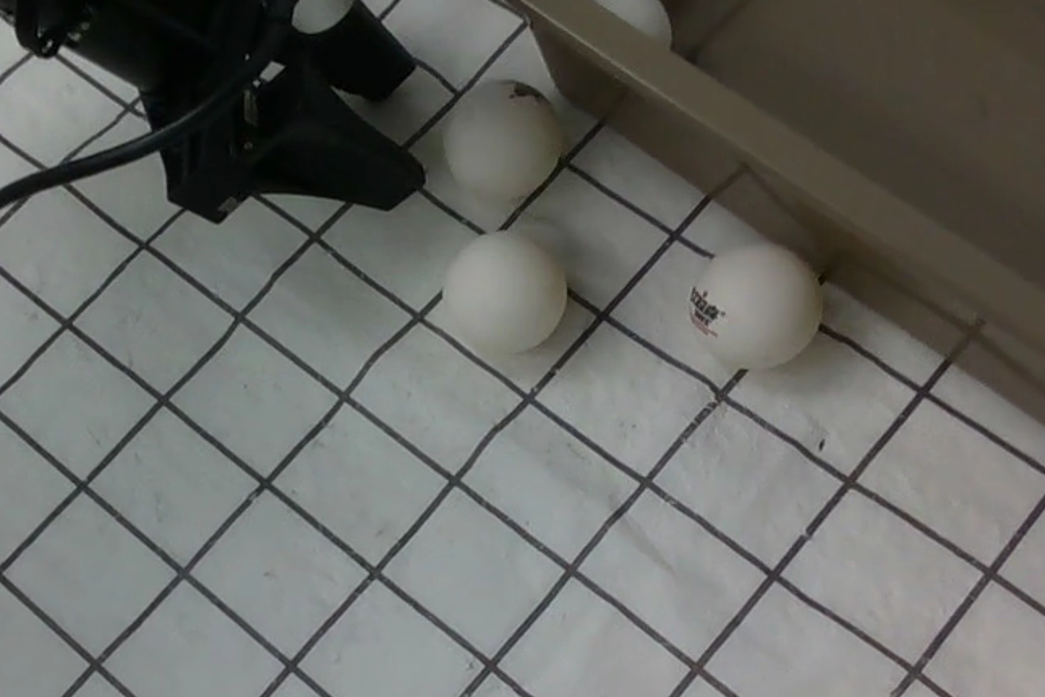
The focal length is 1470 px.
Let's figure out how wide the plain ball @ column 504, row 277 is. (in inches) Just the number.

1.4

